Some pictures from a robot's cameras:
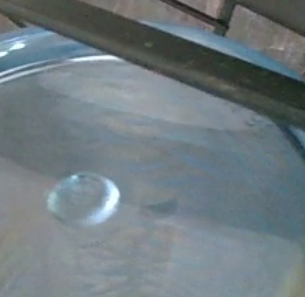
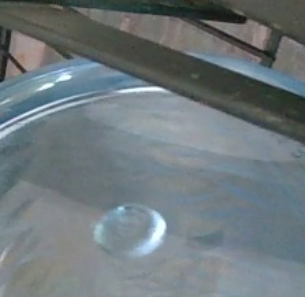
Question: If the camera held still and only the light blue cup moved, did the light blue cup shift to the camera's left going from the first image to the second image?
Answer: No.

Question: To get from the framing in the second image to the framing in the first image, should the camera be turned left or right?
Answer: Right.

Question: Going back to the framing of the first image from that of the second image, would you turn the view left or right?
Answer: Right.

